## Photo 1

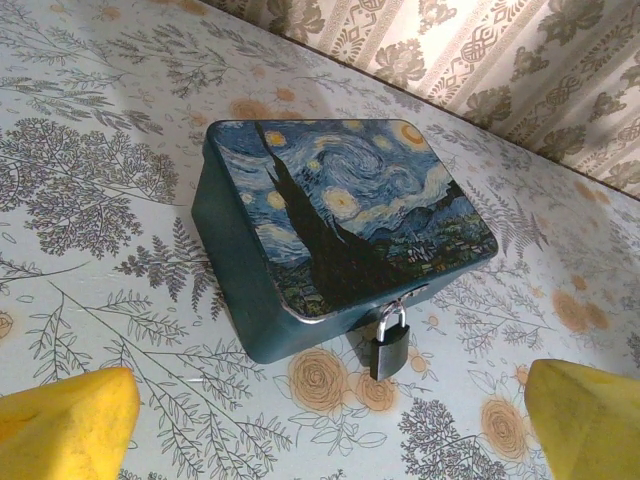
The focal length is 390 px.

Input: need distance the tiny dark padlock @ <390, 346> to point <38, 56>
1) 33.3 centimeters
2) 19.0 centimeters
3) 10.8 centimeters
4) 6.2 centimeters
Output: 1
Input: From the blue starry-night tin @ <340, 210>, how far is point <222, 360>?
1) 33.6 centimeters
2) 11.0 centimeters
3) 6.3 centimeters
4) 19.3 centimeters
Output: 2
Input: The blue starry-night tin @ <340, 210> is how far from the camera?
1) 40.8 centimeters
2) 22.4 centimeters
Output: 2
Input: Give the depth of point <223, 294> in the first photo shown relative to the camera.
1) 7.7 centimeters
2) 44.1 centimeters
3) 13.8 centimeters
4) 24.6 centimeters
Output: 4
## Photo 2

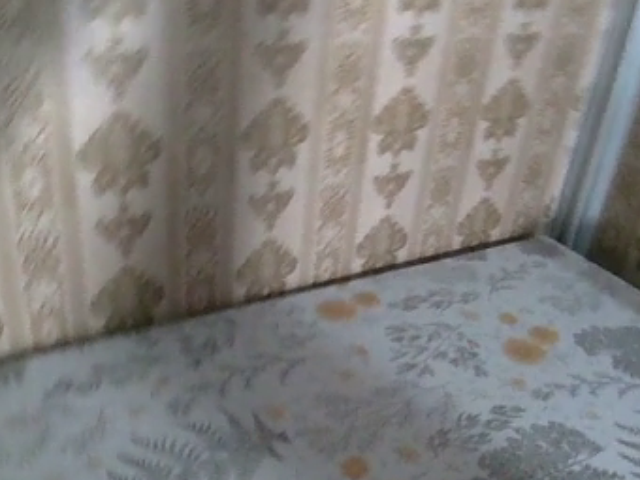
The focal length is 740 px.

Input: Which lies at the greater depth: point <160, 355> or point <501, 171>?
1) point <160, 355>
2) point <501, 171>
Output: 2
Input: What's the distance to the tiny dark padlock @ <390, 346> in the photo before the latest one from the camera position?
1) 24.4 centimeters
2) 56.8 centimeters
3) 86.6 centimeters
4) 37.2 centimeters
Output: 1
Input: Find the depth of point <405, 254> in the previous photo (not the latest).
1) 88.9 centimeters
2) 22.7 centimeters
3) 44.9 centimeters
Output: 2
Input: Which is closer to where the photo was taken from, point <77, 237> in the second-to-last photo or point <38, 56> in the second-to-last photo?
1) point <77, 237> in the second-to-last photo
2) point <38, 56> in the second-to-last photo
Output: 1
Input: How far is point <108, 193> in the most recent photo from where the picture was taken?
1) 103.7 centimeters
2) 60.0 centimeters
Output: 2
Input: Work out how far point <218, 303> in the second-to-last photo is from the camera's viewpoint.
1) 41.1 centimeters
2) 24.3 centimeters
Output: 2
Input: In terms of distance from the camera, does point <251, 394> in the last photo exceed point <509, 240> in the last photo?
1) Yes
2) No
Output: 2
